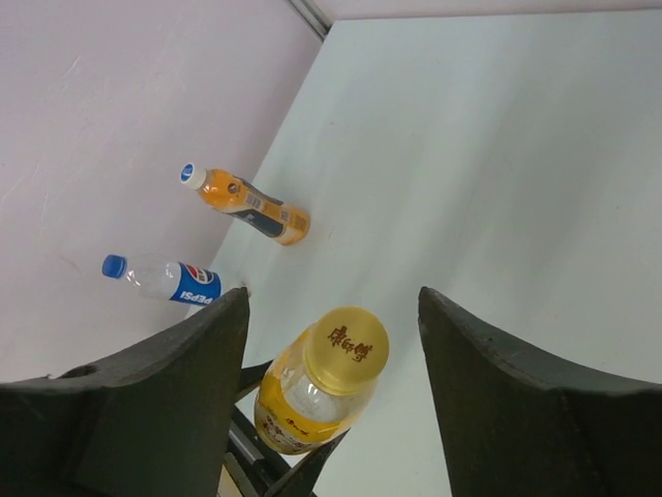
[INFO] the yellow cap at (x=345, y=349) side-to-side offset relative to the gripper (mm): 5 right
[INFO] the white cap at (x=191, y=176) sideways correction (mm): 181 left
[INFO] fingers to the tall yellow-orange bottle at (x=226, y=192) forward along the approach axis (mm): 317
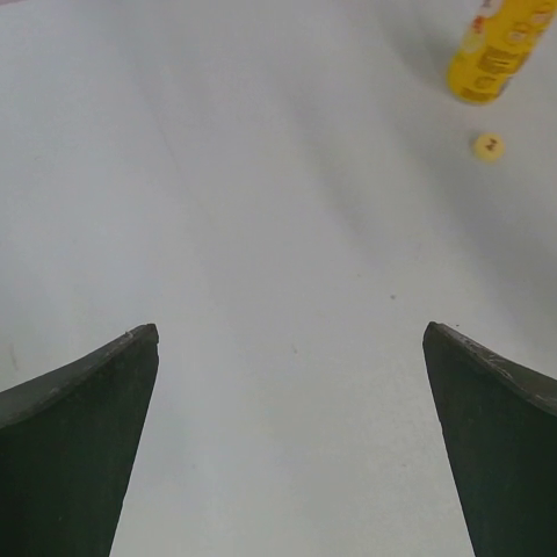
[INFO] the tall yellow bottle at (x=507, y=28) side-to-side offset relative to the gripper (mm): 194 right
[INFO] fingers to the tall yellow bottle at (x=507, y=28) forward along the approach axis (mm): 353
